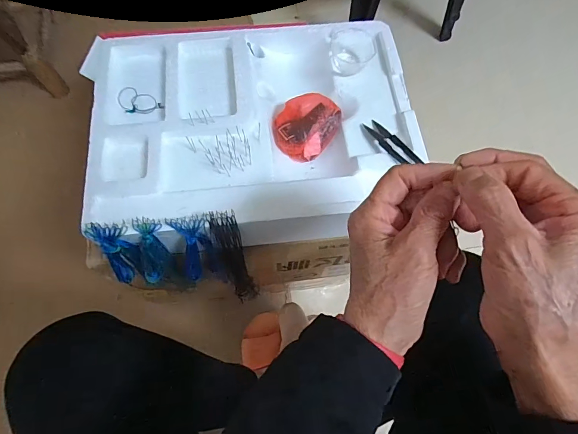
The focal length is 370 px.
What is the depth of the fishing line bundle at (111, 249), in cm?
42.1
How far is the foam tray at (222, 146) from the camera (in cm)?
46.5
